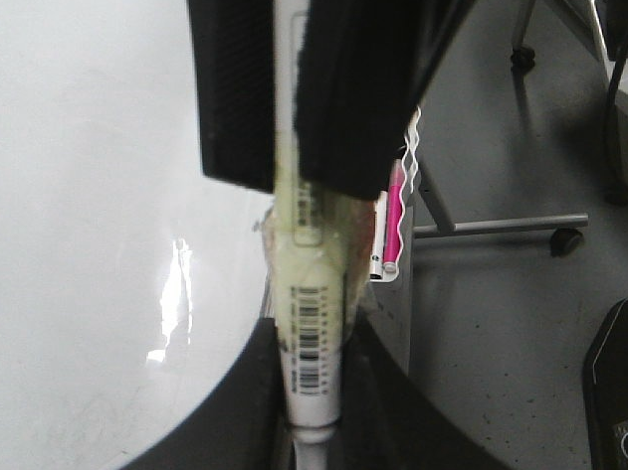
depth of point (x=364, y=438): 8.1 cm
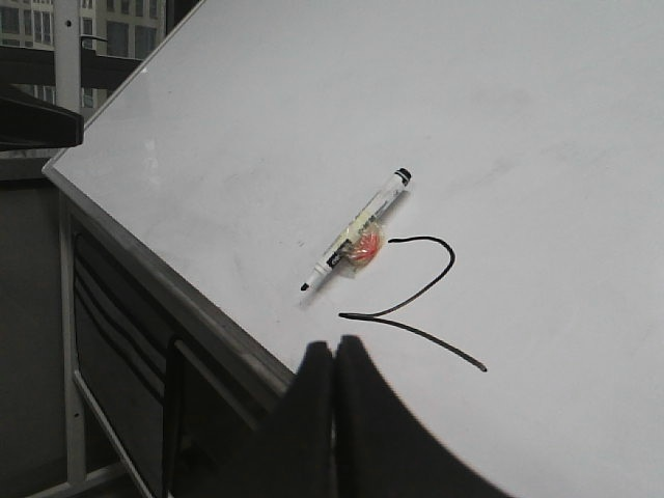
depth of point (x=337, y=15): 67.9 cm
